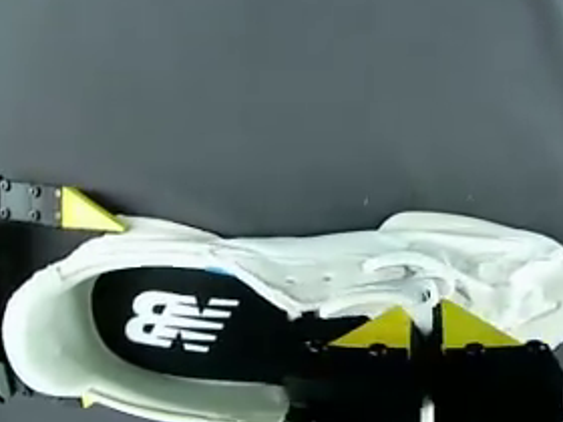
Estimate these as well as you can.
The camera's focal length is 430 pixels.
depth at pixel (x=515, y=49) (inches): 9.4
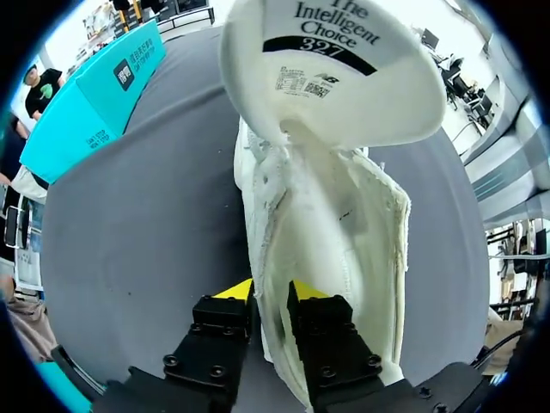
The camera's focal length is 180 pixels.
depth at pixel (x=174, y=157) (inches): 7.3
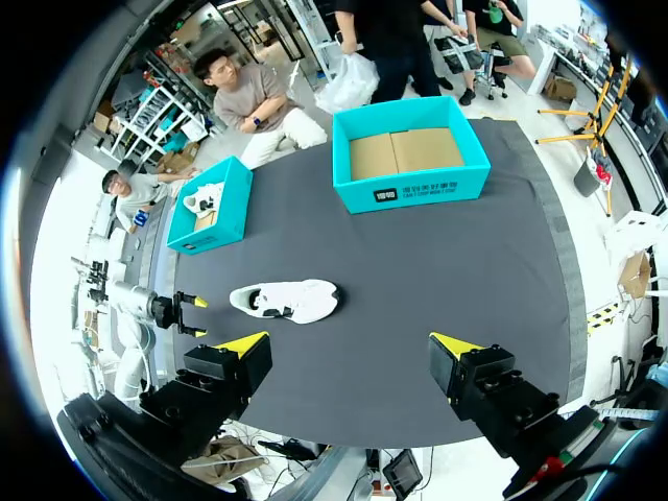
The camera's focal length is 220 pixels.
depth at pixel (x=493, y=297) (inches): 17.5
